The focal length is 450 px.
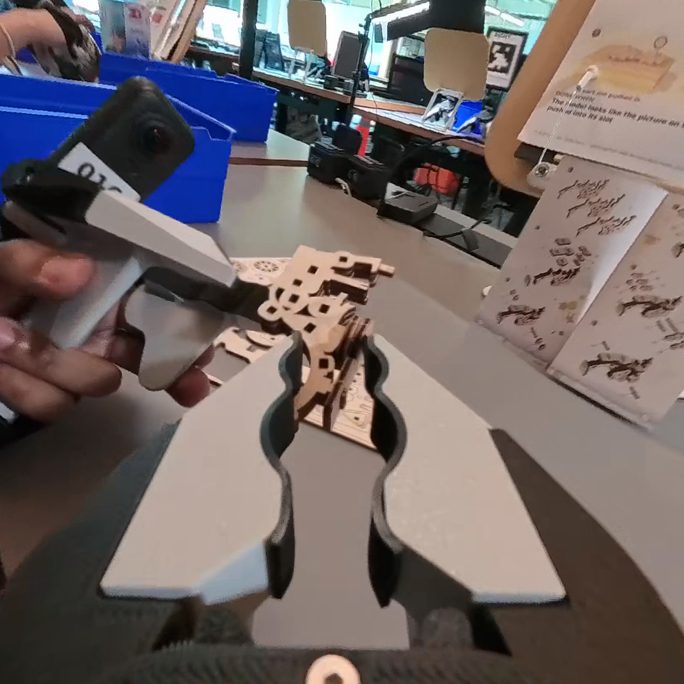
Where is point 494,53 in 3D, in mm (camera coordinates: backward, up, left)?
(-2977, 1792, -949)

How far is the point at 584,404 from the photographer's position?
0.36 meters

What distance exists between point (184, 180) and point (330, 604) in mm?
455

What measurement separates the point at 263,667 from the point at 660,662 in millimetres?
49

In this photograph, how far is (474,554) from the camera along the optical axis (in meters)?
0.07

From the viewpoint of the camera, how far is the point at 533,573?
0.06 meters

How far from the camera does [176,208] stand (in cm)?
51.1

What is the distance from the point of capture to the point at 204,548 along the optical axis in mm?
66

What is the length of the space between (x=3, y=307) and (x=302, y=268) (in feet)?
0.44

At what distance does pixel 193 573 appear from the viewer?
62mm

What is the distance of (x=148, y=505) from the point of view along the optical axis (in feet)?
0.24

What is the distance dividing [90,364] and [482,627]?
20.4cm

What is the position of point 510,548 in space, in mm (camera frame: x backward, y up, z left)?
(-67, -32, -26)

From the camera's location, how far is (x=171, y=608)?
0.06 m

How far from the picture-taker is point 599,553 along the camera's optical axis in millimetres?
67

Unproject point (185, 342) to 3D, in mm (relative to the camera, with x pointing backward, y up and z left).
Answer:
(-195, -1, 69)

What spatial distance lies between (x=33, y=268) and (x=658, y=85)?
1.526 ft
